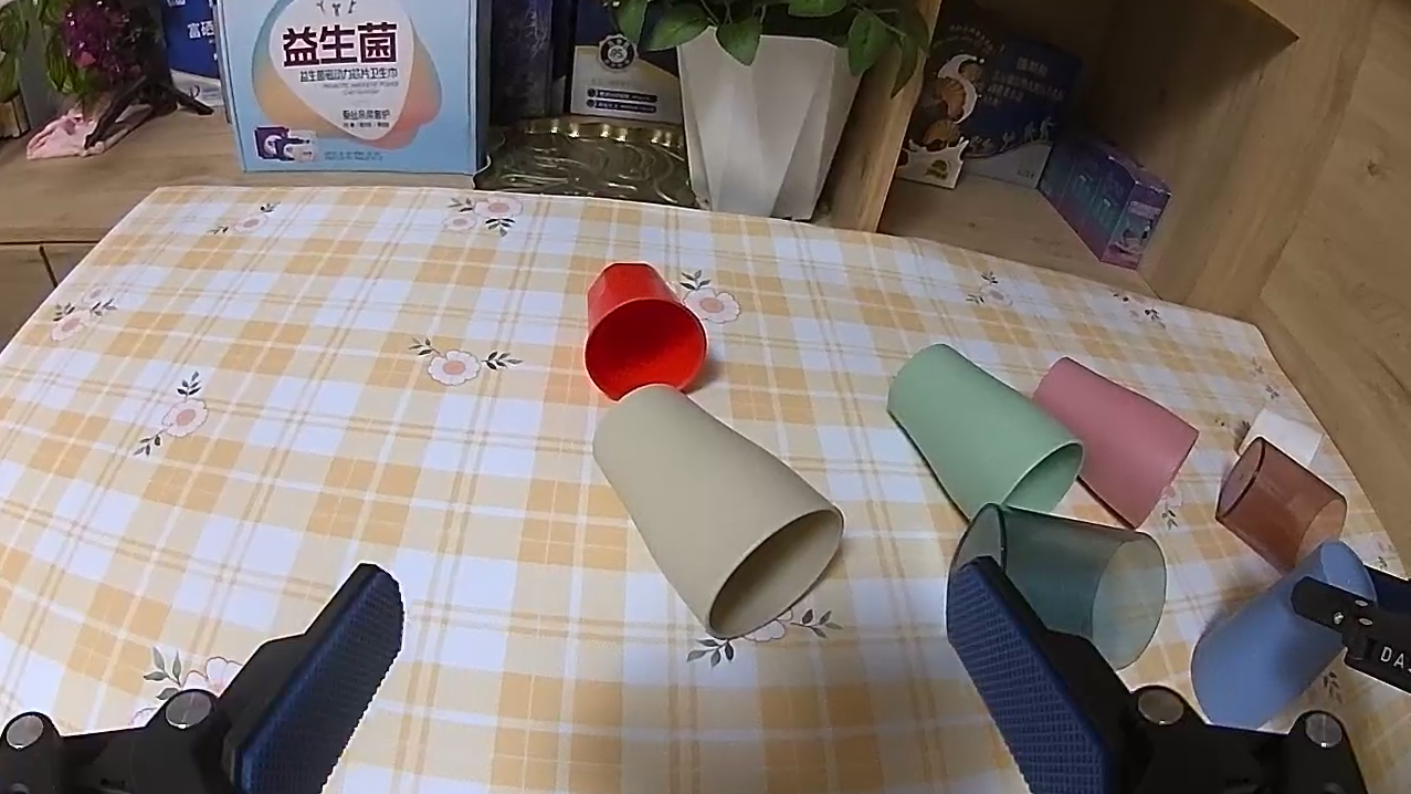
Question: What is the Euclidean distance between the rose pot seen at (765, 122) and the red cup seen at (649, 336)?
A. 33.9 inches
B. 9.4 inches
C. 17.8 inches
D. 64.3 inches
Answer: B

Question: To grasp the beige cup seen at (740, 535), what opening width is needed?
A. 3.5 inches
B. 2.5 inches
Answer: B

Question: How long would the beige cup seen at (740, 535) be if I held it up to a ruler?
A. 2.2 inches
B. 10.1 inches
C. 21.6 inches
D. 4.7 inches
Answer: D

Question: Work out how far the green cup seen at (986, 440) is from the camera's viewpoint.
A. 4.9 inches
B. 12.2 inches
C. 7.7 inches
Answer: B

